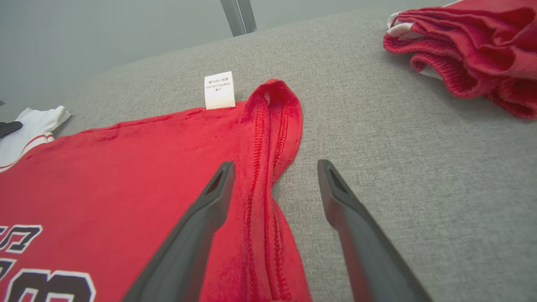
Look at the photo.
the white care label grasp width (inches)	1
the red garment located at [99, 190] observed depth (inches)	7
the white care label depth (inches)	7
